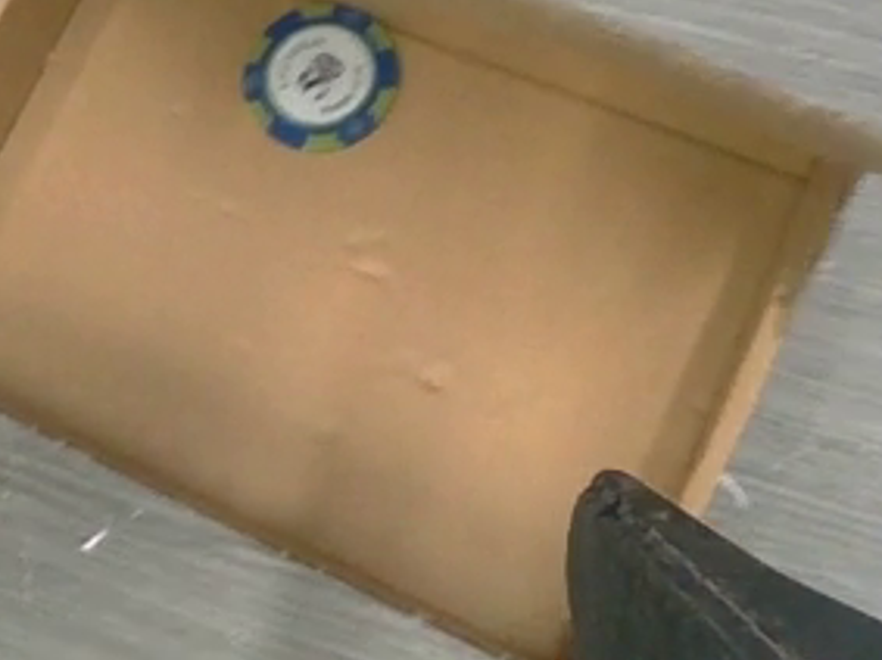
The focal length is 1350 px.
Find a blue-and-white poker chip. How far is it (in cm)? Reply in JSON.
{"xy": [319, 79], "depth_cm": 34.4}
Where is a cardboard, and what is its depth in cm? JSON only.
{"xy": [409, 322], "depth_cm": 32.6}
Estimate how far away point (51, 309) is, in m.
0.344
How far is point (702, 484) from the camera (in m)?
0.286
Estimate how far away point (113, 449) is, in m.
0.333
